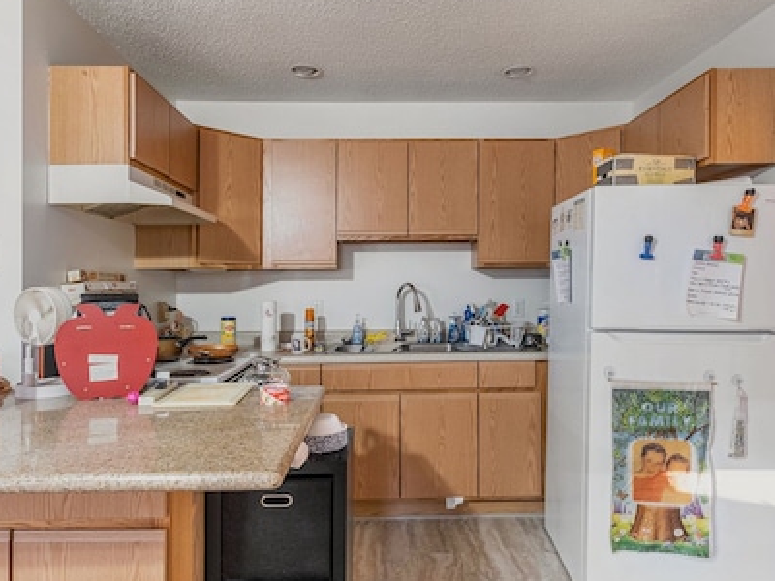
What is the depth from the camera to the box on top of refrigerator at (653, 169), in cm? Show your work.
Opposite edges: (597, 169), (695, 169)
True size parallel to the image plane ≈ 37.7 cm
Size in pixels = 695 - 597 = 98 px
Focal length ≈ 520 px
Distance = focal length · true size / size in pixels = 520 · 37.7 / 98 = 200.0 cm
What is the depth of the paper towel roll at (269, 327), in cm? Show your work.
Opposite edges: (270, 301), (268, 354)
True size parallel to the image plane ≈ 29.9 cm
Size in pixels = √((270 - 268)² + (354 - 301)²) = 53 px
Distance = focal length · true size / size in pixels = 520 · 29.9 / 53 = 293.4 cm
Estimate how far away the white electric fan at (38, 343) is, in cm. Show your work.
Opposite edges: (43, 285), (43, 399)
True size parallel to the image plane ≈ 34.5 cm
Size in pixels = 399 - 285 = 114 px
Distance = focal length · true size / size in pixels = 520 · 34.5 / 114 = 157.4 cm
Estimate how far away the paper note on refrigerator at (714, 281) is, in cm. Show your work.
Opposite edges: (709, 250), (709, 317)
True size parallel to the image plane ≈ 23.7 cm
Size in pixels = 317 - 250 = 67 px
Distance = focal length · true size / size in pixels = 520 · 23.7 / 67 = 183.9 cm
